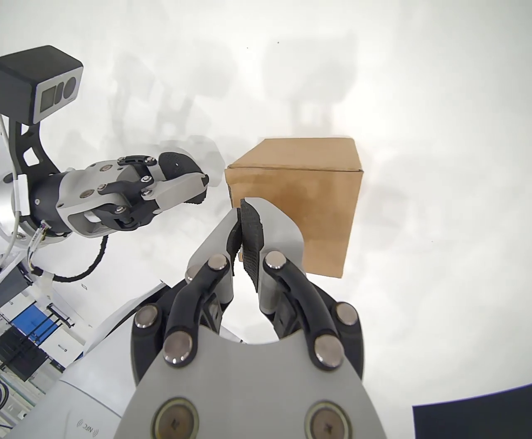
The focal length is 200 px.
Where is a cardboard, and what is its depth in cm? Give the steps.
Pixel: (313, 178)
Endpoints: (228, 185), (354, 210)
Span in pixels = √((354 - 228)² + (210 - 185)²) = 128 px
Actual span ≈ 8.4 cm
Distance = focal length · actual span / span in pixels = 200 · 8.4 / 128 = 13.1 cm
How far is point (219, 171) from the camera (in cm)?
23.5
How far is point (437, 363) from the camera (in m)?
0.271
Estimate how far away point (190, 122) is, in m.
0.216
